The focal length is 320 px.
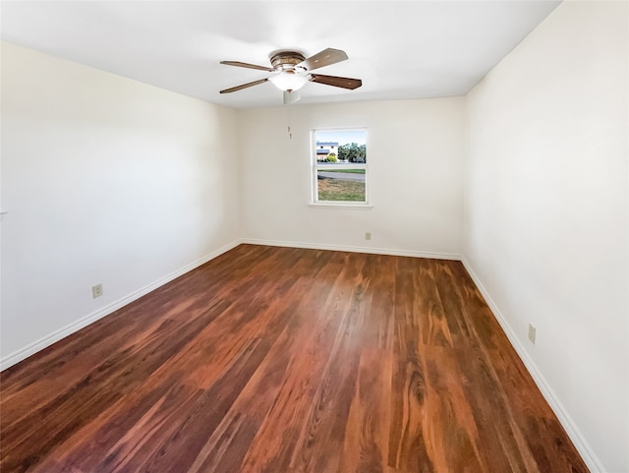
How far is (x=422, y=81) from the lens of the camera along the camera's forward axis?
3502 mm

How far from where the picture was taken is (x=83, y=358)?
2.46 metres

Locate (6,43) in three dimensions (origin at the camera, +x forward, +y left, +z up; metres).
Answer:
(2.26, 2.15, 1.34)

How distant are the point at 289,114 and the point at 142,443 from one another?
4.59 metres

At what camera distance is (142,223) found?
3564 millimetres

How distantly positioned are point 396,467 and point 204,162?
4.24m

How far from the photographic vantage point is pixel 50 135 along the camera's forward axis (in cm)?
259

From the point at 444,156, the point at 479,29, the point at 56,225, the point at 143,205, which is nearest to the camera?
the point at 479,29

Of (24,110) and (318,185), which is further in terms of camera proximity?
(318,185)

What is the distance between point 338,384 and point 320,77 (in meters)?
2.31

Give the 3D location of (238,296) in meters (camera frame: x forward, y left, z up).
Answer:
(3.55, 0.83, -0.65)

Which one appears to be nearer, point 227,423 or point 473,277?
point 227,423

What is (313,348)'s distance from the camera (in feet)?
8.36

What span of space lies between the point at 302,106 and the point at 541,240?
3936 mm

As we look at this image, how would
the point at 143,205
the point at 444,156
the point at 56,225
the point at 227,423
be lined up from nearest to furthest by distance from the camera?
the point at 227,423
the point at 56,225
the point at 143,205
the point at 444,156

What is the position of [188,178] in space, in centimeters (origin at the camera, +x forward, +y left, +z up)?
(429, 167, 77)

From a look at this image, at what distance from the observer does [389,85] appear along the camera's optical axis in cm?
366

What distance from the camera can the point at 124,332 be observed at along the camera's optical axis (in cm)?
282

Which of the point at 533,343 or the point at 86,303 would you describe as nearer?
the point at 533,343

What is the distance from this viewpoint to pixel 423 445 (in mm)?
1651

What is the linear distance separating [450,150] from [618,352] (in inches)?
145

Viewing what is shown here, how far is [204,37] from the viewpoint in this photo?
2.24 meters

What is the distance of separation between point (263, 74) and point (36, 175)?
82.2 inches
